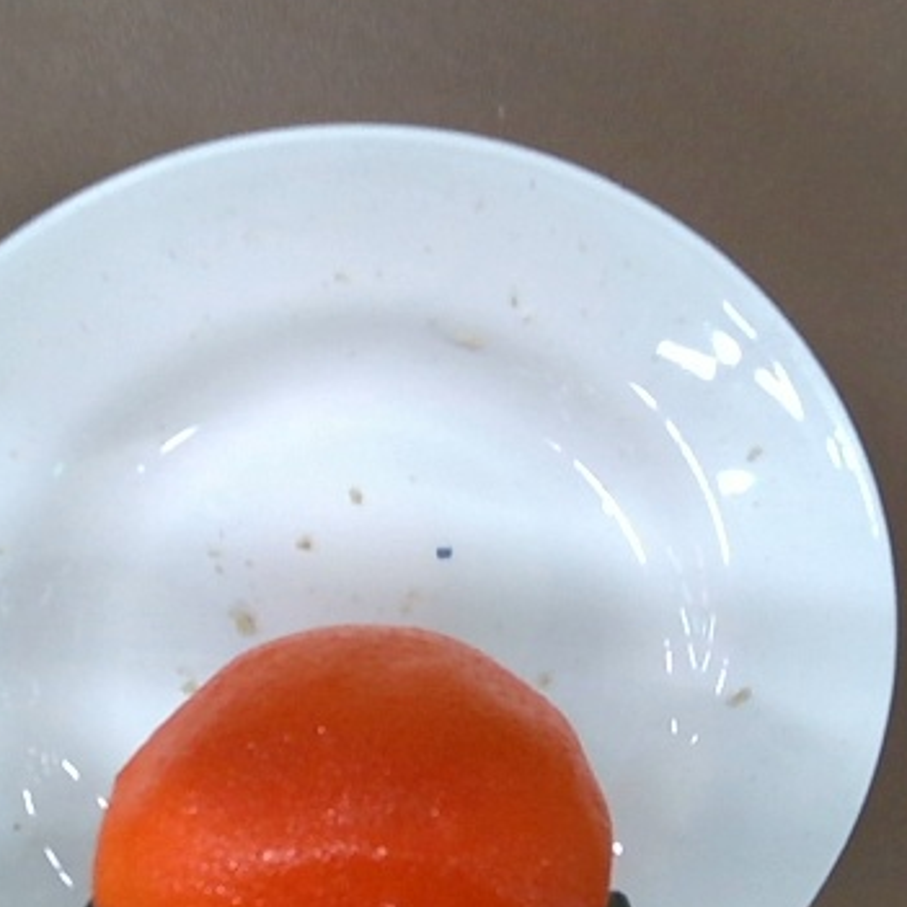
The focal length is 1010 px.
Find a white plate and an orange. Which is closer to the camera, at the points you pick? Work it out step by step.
White plate: at (295, 378), depth ≈ 21.4 cm
Orange: at (352, 869), depth ≈ 12.8 cm
Compare the depths: 12.8 < 21.4
Closer: orange
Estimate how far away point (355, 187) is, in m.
0.19
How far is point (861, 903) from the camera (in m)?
0.28
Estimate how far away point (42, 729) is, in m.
0.23
